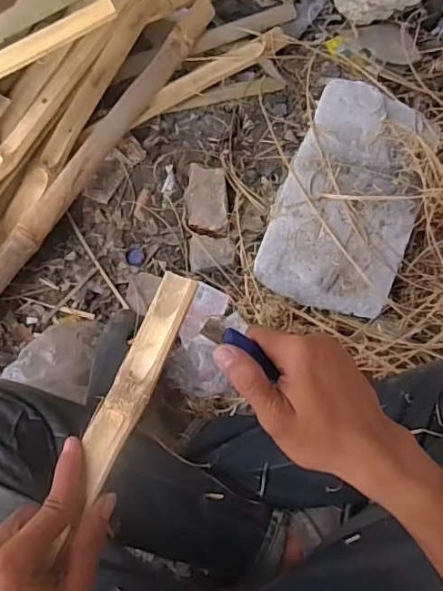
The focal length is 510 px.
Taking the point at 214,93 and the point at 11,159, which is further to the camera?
the point at 214,93

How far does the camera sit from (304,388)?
0.354m

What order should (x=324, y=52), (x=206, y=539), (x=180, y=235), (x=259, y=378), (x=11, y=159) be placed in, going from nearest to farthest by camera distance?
(x=259, y=378)
(x=206, y=539)
(x=11, y=159)
(x=180, y=235)
(x=324, y=52)

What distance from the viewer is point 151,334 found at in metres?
0.386

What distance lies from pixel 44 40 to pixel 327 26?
0.535 meters

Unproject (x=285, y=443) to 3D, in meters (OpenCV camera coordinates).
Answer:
(0.044, 0.101, 0.357)

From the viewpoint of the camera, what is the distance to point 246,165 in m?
0.868

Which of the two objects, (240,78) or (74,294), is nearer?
(74,294)

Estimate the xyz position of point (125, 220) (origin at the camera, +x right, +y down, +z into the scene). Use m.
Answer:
(-0.157, -0.123, 0.832)

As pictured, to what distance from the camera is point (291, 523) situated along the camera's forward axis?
0.629 meters

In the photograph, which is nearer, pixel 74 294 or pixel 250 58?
pixel 74 294

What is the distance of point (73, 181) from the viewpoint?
0.774m

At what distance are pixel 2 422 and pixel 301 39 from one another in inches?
32.28

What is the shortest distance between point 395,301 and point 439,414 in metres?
0.244

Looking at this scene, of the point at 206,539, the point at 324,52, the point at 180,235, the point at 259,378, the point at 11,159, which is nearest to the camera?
the point at 259,378

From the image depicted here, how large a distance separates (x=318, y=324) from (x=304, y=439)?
428 mm

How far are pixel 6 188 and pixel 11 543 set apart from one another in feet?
1.860

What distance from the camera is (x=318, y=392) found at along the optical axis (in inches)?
13.94

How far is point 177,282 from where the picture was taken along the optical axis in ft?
1.282

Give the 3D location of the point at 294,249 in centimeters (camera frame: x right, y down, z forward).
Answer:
(10.5, -6.6, 73.1)

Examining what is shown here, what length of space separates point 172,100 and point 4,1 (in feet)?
0.944

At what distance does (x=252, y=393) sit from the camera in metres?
0.355

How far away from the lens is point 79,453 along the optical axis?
37.0cm
